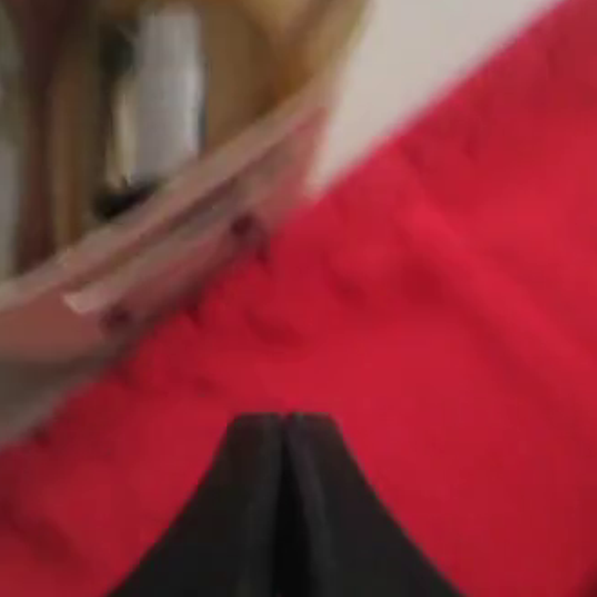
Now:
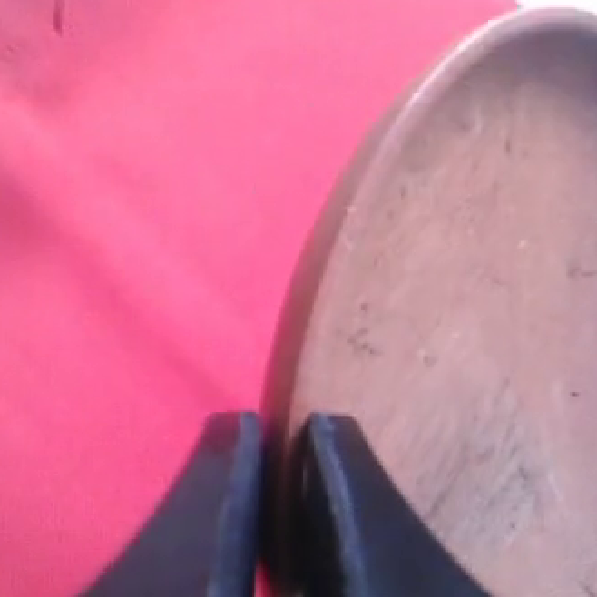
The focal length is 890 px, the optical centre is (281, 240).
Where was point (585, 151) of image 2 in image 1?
out of view
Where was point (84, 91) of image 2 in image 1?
[483, 202]
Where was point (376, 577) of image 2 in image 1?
on the gripper
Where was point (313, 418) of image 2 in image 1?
moved
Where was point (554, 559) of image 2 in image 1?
out of view
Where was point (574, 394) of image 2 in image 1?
out of view
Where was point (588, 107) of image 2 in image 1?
out of view
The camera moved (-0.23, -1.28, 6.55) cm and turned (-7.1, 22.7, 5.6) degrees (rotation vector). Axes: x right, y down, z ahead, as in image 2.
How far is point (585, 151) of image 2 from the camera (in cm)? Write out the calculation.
In image 1: out of view, so can't triangulate
Estimated depth ~ 17.6 cm
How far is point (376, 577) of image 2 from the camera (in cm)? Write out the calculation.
In image 1: it moves with the camera, so can't triangulate
Estimated depth ~ 7.8 cm
